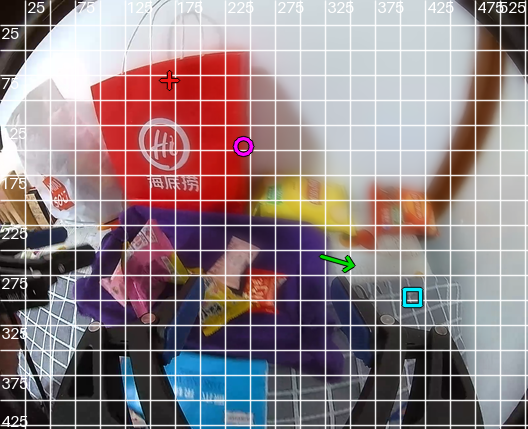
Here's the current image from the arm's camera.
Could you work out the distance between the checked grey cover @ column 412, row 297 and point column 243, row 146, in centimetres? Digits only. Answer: 35.9
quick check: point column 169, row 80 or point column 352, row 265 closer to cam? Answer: point column 169, row 80
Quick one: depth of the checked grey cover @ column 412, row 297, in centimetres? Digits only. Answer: 26.2
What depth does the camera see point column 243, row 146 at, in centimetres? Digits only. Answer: 26.0
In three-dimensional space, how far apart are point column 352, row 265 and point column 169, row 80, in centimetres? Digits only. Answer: 37.0
